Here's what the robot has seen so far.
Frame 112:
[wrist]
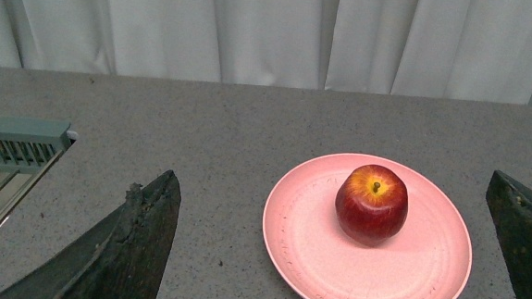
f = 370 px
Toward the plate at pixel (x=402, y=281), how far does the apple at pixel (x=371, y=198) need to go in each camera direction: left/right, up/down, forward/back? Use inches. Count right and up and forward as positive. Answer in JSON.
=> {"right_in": 1.2, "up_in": -3.4, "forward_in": -0.1}
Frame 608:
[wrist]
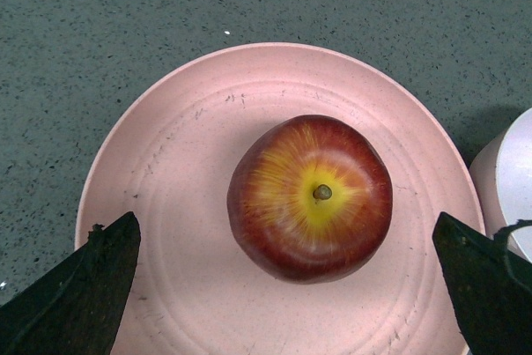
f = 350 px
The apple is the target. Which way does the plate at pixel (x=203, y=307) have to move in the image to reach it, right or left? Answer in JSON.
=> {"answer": "right"}
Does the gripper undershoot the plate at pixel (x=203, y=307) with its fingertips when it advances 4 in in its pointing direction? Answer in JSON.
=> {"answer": false}
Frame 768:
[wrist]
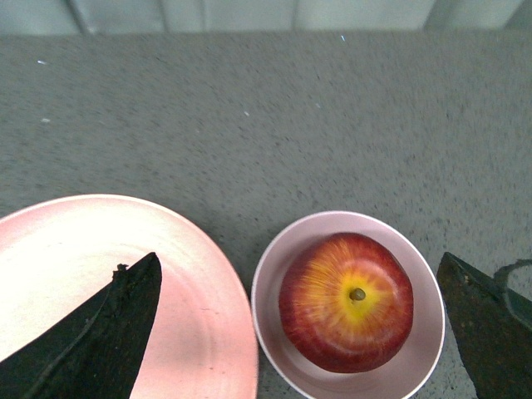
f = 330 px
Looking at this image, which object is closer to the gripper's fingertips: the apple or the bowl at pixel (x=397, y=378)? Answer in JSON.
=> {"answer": "apple"}
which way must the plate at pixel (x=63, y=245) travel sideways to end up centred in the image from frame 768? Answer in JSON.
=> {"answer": "right"}
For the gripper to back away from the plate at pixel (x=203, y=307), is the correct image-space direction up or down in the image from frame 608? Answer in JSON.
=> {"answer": "up"}
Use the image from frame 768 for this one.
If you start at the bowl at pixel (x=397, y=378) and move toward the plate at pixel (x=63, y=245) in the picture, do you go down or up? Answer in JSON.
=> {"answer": "up"}
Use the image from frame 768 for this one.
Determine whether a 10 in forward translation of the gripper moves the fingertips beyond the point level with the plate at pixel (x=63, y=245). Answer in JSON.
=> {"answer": true}
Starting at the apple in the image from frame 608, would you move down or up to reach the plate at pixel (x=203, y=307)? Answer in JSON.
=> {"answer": "down"}
